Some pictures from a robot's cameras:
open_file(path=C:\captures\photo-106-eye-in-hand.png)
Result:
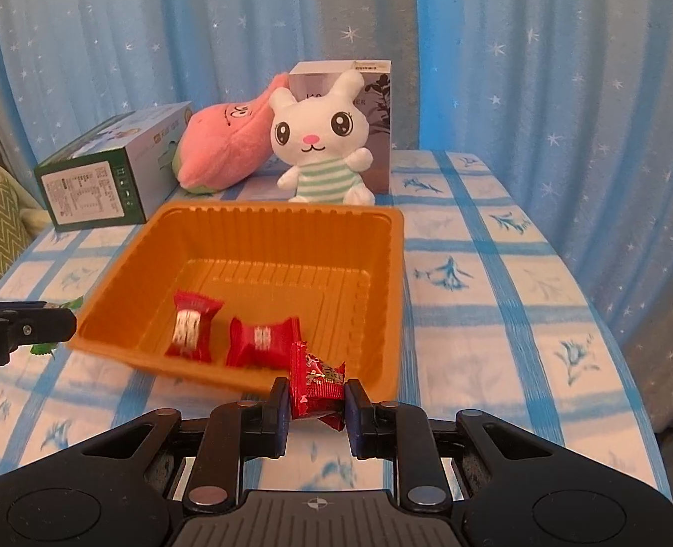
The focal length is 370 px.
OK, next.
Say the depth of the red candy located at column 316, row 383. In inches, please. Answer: From where the picture was taken, the red candy located at column 316, row 383 is about 5.2 inches away.
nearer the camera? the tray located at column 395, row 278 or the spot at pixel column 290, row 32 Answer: In this photo, of the tray located at column 395, row 278 and the spot at pixel column 290, row 32, the one closer to the camera is the tray located at column 395, row 278.
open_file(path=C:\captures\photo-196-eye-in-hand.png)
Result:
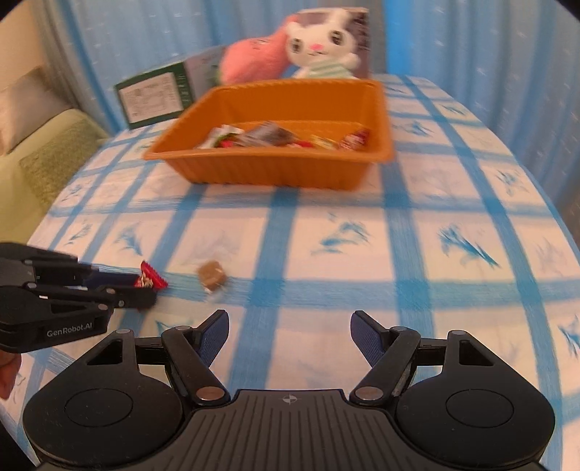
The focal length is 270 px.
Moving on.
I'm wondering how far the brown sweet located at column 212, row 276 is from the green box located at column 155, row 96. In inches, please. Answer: In the real scene, the green box located at column 155, row 96 and the brown sweet located at column 212, row 276 are separated by 19.6 inches, point to point.
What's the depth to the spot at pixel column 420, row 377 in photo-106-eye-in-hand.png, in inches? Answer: From the lens, the spot at pixel column 420, row 377 in photo-106-eye-in-hand.png is about 12.0 inches away.
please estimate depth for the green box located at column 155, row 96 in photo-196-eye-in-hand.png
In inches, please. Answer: Seen from the camera, the green box located at column 155, row 96 in photo-196-eye-in-hand.png lies at a depth of 18.6 inches.
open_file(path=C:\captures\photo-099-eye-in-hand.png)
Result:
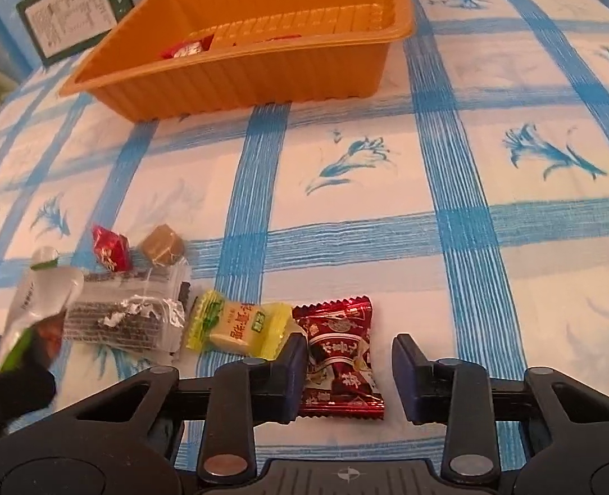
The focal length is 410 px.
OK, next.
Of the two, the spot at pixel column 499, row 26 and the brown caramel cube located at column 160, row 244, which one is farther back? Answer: Between the brown caramel cube located at column 160, row 244 and the spot at pixel column 499, row 26, the one that lies farther from the camera is the spot at pixel column 499, row 26.
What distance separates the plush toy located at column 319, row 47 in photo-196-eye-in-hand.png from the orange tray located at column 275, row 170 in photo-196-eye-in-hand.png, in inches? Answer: The segment joining the plush toy located at column 319, row 47 in photo-196-eye-in-hand.png and the orange tray located at column 275, row 170 in photo-196-eye-in-hand.png has a length of 11.5 inches.
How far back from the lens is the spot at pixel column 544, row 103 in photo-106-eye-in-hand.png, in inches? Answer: The z-distance from the camera to the spot at pixel column 544, row 103 in photo-106-eye-in-hand.png is 22.2 inches.
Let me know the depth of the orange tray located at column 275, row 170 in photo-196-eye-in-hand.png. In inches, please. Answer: Relative to the camera, the orange tray located at column 275, row 170 in photo-196-eye-in-hand.png sits at a depth of 10.7 inches.
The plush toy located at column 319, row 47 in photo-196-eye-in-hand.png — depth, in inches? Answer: The distance from the camera to the plush toy located at column 319, row 47 in photo-196-eye-in-hand.png is 14.5 inches.
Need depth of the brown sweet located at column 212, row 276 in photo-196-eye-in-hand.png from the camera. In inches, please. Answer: The brown sweet located at column 212, row 276 in photo-196-eye-in-hand.png sits 8.6 inches from the camera.
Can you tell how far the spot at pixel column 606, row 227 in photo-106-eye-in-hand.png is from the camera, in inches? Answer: Seen from the camera, the spot at pixel column 606, row 227 in photo-106-eye-in-hand.png lies at a depth of 25.6 inches.
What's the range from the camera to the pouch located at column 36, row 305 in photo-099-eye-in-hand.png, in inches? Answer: Seen from the camera, the pouch located at column 36, row 305 in photo-099-eye-in-hand.png lies at a depth of 5.9 inches.
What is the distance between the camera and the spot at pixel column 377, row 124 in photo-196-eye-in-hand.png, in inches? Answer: The spot at pixel column 377, row 124 in photo-196-eye-in-hand.png is at a depth of 10.3 inches.
